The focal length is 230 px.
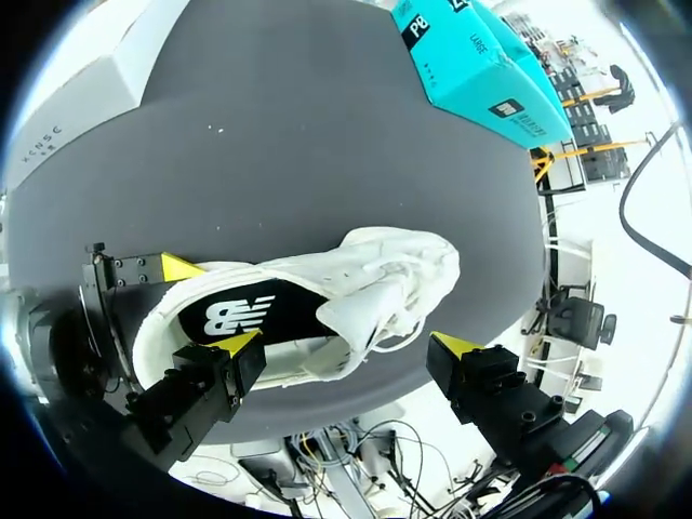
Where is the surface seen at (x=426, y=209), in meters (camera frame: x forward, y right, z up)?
(0.274, 0.100, 0.058)

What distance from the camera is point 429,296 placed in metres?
0.197

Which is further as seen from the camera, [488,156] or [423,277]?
[488,156]

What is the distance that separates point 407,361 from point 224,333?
219mm

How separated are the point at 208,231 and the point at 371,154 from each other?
192 mm

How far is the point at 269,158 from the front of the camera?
202 mm

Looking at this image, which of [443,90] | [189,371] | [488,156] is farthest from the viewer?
[488,156]

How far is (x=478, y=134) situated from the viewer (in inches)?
12.95

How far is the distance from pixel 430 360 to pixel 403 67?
0.394 metres

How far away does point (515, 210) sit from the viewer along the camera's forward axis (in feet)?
1.224

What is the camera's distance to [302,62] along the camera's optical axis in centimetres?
20.9

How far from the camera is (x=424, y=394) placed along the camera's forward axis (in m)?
1.265

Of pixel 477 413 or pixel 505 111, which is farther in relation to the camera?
pixel 505 111

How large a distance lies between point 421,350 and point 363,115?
0.308 m

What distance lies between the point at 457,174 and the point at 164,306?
37.3cm

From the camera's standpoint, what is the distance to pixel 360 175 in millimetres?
239

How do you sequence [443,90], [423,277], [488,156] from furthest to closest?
[488,156] → [443,90] → [423,277]

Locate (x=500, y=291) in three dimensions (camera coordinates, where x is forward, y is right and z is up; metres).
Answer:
(0.346, 0.277, -0.066)

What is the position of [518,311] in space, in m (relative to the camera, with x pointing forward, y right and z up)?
(0.386, 0.372, -0.124)

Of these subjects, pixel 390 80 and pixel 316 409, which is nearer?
pixel 316 409

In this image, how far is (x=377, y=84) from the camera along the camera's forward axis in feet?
0.816

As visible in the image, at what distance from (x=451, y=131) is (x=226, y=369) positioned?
39.2cm

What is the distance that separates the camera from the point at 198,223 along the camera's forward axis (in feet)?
0.584
